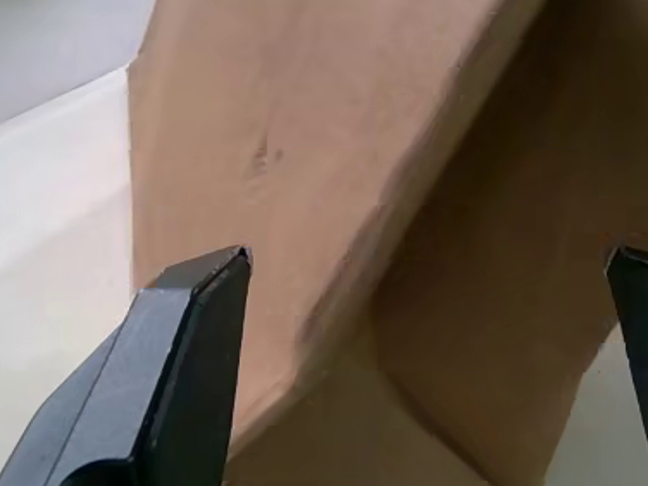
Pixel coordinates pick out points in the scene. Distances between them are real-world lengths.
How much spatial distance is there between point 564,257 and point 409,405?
61 mm

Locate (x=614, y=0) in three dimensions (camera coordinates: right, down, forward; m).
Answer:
(0.041, -0.034, 0.091)

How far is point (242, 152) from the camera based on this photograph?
147mm

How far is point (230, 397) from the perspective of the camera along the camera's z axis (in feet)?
0.289

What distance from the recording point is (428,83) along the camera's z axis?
85 millimetres

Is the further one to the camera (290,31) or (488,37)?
(290,31)

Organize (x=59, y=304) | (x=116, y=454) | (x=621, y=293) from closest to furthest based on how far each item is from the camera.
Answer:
(x=116, y=454), (x=621, y=293), (x=59, y=304)

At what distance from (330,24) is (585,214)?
54 millimetres

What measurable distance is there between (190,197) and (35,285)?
52 mm

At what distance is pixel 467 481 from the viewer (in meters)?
0.158

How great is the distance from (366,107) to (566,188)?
34 millimetres

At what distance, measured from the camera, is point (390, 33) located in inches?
3.82

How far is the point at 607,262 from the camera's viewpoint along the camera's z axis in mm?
106

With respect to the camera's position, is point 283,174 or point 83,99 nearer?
point 283,174

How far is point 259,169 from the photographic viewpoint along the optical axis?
13.6 centimetres

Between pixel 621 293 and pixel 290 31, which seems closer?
pixel 621 293

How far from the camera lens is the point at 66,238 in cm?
20.4

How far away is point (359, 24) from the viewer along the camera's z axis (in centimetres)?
10.8

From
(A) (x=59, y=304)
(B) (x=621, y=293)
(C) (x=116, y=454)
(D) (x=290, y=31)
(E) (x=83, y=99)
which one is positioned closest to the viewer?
(C) (x=116, y=454)

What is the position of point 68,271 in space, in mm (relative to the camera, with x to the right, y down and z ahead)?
(-71, 8, 194)

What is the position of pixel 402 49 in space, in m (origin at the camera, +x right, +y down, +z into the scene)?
(0.011, -0.027, 0.093)

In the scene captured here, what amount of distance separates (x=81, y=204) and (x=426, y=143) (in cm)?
15.9

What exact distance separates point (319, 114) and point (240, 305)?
0.036 meters
